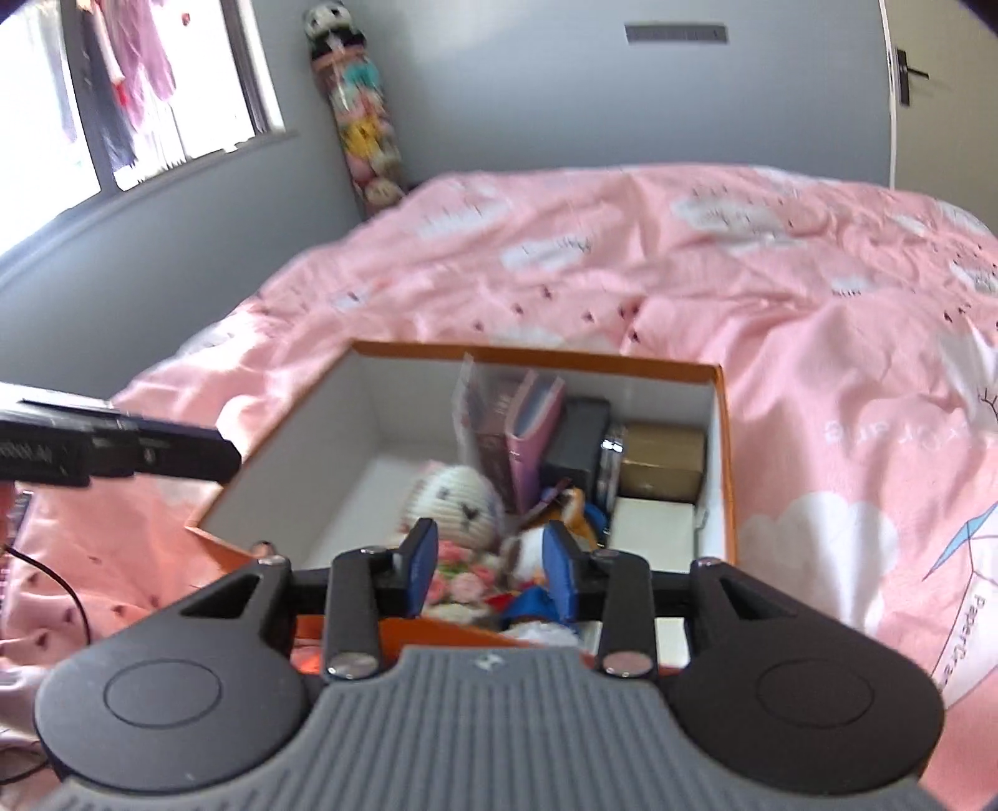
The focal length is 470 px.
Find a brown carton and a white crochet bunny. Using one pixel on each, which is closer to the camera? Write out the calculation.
Brown carton: at (662, 462), depth ≈ 31.3 cm
White crochet bunny: at (459, 500), depth ≈ 28.3 cm
Depths: 28.3 < 31.3
Closer: white crochet bunny
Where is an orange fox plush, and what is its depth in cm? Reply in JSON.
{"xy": [571, 507], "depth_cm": 27.6}
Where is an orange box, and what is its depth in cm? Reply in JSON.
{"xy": [531, 353], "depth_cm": 34.2}
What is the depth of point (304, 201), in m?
1.87
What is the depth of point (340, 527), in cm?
37.4
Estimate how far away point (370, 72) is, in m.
1.75
